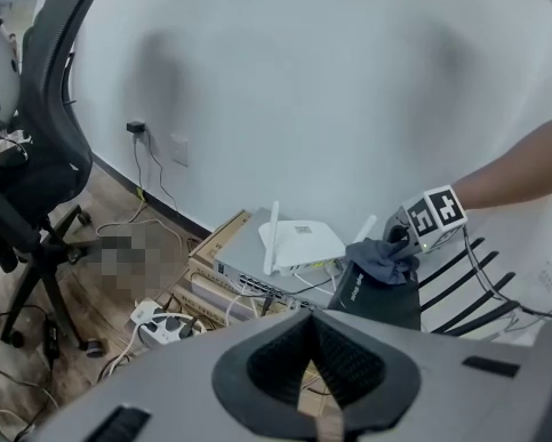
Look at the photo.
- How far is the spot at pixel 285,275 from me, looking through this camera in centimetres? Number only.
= 30.5
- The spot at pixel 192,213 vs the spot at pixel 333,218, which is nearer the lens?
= spot at pixel 333,218
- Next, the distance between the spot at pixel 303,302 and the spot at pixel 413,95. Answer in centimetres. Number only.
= 47.6
